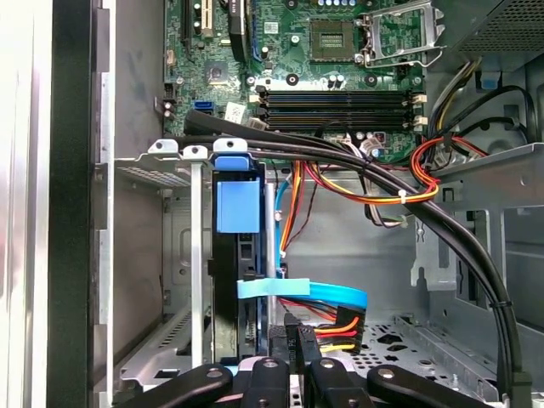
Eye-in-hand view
What distance separates the blue-framed metal disk at column 237, row 255 from the camera? Give it in meters. Use a full sentence.
The blue-framed metal disk at column 237, row 255 sits 0.17m from the camera.
Find the depth of the surface at column 465, row 232. Give it in meters. Use a full sentence.
The surface at column 465, row 232 appears at a camera distance of 0.21m.
What is the direct line distance between the blue-framed metal disk at column 237, row 255 and the surface at column 298, row 218? Give it in meters. Use a full sentence.
Measured point to point, the blue-framed metal disk at column 237, row 255 and the surface at column 298, row 218 are 0.16m apart.
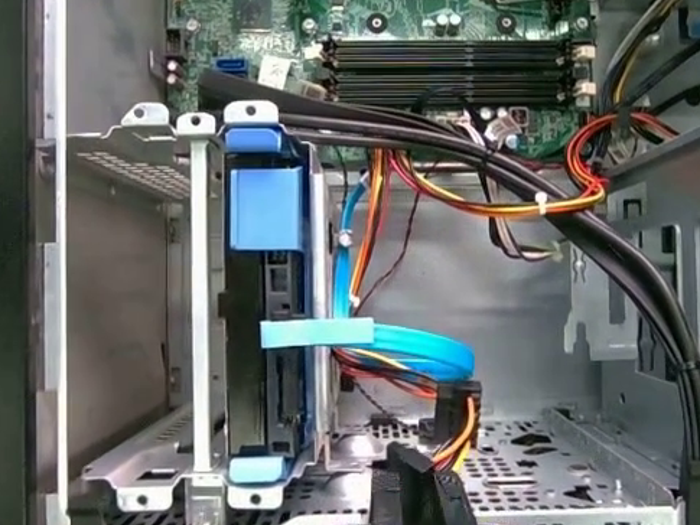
What distance separates the metal drive cage at column 201, row 309 from the camera? Give it in meters. Use a full sentence.
The metal drive cage at column 201, row 309 sits 0.19m from the camera.
Find the depth of the surface at column 435, row 320. Give it in meters. Use a full sentence.
The surface at column 435, row 320 appears at a camera distance of 0.34m.
What is the direct line distance between the surface at column 15, row 501 and the metal drive cage at column 201, row 309? Give it in meters. Use a full sentence.
Measured point to point, the surface at column 15, row 501 and the metal drive cage at column 201, row 309 are 0.08m apart.
